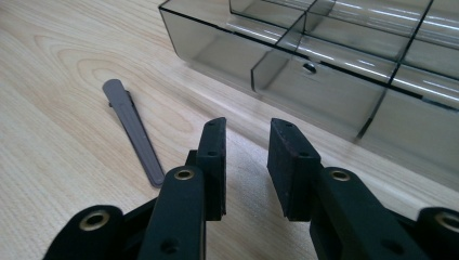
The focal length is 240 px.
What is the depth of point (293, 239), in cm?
9.9
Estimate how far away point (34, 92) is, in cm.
17.3
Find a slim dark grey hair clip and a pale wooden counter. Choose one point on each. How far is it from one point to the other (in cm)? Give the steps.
Slim dark grey hair clip: at (132, 130), depth ≈ 13.6 cm
Pale wooden counter: at (53, 151), depth ≈ 14.0 cm
Difference in the image plane ≈ 5.1 cm
Depth difference = 14.0 − 13.6 = 0.4 cm
Distance = √(difference in the image plane² + depth difference²) = √(5.1² + 0.4²) = 5.1 cm
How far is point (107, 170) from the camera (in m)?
0.13
